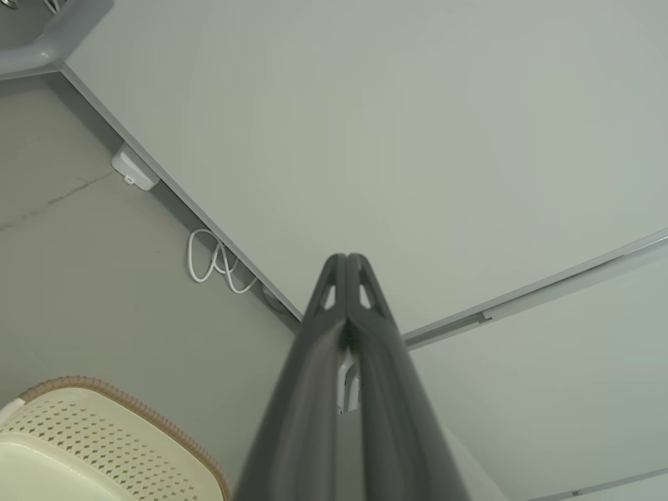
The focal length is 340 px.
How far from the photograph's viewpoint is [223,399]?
690 millimetres

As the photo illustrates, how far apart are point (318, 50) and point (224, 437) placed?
72.5cm

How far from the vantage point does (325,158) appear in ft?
2.22

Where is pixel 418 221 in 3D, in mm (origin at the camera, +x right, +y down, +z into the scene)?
(187, -64, 737)

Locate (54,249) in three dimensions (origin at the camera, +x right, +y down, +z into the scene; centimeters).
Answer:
(-44.1, -0.2, 55.0)

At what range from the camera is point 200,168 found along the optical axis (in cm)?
71.3

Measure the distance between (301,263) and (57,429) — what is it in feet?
1.70

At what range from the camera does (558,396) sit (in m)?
1.03

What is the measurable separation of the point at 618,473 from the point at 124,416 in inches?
70.18

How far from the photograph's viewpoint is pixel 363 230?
29.98 inches

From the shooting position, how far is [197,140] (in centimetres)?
68.0

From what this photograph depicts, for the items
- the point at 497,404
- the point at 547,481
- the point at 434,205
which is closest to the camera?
the point at 434,205

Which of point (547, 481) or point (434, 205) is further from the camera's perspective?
point (547, 481)

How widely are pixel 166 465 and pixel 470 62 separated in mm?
757

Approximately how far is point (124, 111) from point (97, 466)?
1.955 feet

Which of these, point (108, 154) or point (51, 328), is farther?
point (108, 154)

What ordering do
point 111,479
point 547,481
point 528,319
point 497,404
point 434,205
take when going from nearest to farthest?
point 111,479, point 434,205, point 528,319, point 497,404, point 547,481

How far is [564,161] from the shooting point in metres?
0.63

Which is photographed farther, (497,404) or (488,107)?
(497,404)

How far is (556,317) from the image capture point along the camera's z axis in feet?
2.80

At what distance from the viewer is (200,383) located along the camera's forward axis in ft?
2.18

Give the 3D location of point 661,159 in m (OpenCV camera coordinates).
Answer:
(0.651, -0.180, 0.607)

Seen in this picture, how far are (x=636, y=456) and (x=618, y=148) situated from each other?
51.16 inches
